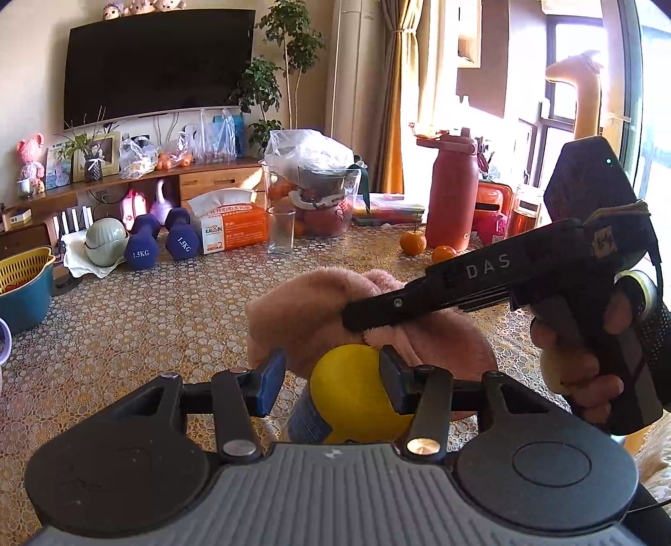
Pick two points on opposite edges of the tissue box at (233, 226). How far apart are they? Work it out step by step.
True span ≈ 8.2 cm
Edges: (229, 204), (238, 247)
Span in pixels = √((238 - 229)² + (247 - 204)²) = 44 px
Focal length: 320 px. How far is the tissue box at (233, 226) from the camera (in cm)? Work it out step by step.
Distance from the camera = focal length · true span / span in pixels = 320 · 8.2 / 44 = 59.6 cm
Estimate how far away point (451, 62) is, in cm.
143.5
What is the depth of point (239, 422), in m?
0.068
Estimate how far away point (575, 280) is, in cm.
11.2
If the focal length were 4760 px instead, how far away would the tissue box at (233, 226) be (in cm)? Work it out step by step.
Distance from the camera = focal length · true span / span in pixels = 4760 · 8.2 / 44 = 887.1 cm
